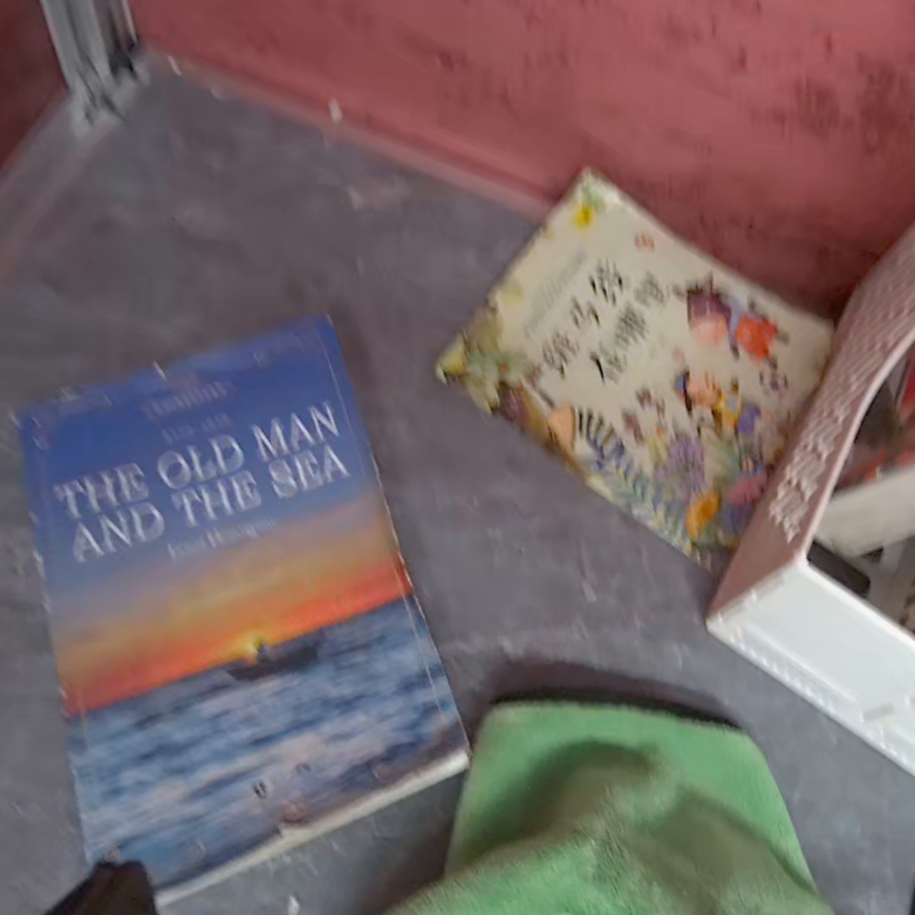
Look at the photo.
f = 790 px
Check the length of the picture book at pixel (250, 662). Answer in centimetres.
20.9 centimetres.
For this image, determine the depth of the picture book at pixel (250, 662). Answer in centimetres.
33.4 centimetres from the camera.
